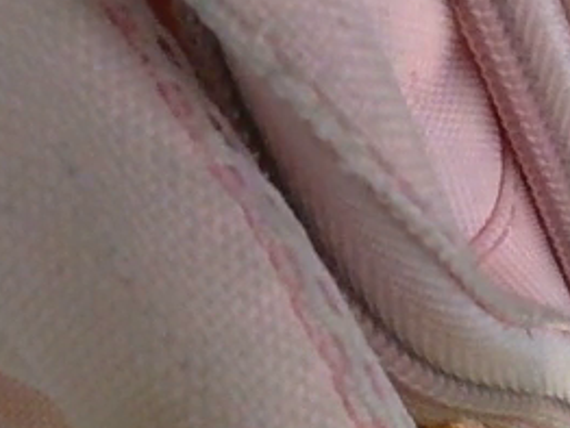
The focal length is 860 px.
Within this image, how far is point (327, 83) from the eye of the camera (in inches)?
2.81

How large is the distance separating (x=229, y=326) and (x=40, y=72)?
0.077ft

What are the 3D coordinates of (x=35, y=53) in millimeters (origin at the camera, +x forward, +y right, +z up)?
(65, -18, 12)

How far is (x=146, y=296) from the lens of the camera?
0.064m

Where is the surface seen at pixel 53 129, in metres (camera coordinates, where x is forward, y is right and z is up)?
(0.065, -0.017, 0.006)

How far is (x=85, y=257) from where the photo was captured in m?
0.065

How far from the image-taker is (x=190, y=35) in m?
0.070

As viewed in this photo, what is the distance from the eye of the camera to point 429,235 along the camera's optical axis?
0.257 ft

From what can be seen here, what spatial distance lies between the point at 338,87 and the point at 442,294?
23 millimetres

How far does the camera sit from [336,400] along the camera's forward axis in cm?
6.2

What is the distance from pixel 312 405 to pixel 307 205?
0.020 m

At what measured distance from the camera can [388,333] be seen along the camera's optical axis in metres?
0.083

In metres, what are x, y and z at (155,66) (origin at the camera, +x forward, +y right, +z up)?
(0.066, -0.010, 0.011)

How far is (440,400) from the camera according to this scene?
85 mm

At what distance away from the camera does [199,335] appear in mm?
63

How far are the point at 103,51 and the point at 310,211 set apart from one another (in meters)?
0.023
